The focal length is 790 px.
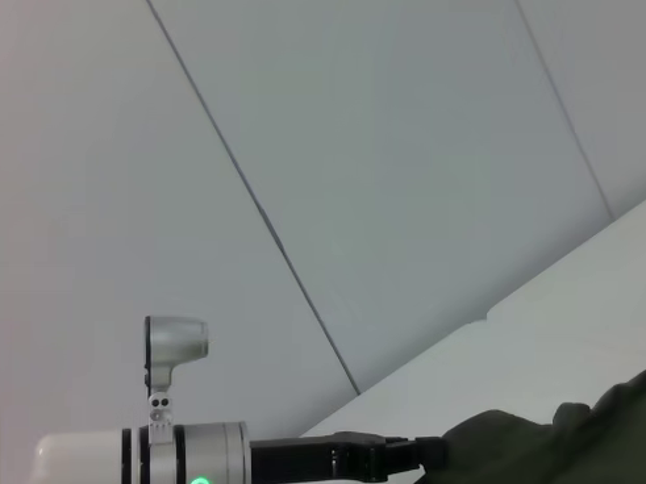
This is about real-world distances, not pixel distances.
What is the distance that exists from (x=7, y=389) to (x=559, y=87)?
2.255ft

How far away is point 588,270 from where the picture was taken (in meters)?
0.862

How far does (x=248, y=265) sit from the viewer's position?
834 millimetres

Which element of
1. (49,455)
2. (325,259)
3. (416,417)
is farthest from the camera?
(325,259)

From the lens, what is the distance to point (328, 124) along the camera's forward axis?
33.51 inches

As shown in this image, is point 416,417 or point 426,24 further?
point 426,24

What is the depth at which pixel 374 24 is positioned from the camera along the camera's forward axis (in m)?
0.858

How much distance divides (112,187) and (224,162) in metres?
0.113

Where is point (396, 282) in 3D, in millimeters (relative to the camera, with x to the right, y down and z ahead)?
(83, 45, 895)

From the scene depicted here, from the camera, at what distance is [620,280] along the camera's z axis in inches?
31.58

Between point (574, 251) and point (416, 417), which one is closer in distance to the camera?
point (416, 417)

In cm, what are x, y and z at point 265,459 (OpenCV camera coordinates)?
(-3.7, 14.1, 52.3)

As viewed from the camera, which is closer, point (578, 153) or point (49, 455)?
point (49, 455)

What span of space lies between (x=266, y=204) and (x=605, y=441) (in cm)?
41.7

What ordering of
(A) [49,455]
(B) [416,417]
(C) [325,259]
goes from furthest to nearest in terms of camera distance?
(C) [325,259] → (B) [416,417] → (A) [49,455]

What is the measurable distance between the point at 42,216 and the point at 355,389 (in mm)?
376

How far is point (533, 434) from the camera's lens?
1.977ft

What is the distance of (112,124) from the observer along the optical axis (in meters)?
0.774

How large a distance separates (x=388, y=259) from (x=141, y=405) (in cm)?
30.4

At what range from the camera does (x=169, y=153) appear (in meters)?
0.796

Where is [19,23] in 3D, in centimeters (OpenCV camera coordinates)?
(-27.9, -20.2, 73.7)

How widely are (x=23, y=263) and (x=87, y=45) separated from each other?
0.215 m

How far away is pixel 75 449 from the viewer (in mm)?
474
